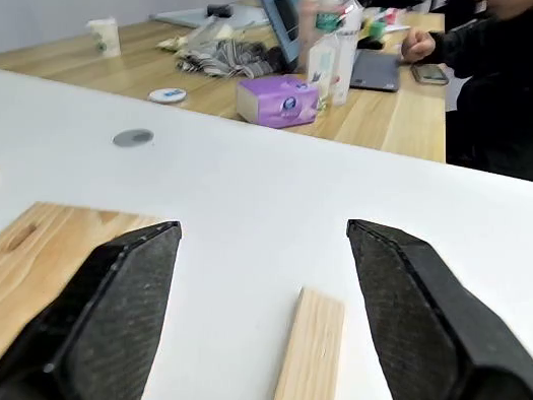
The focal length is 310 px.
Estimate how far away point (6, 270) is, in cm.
25.1
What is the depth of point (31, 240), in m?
0.28
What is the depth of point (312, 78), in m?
0.56
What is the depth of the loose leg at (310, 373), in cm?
20.3
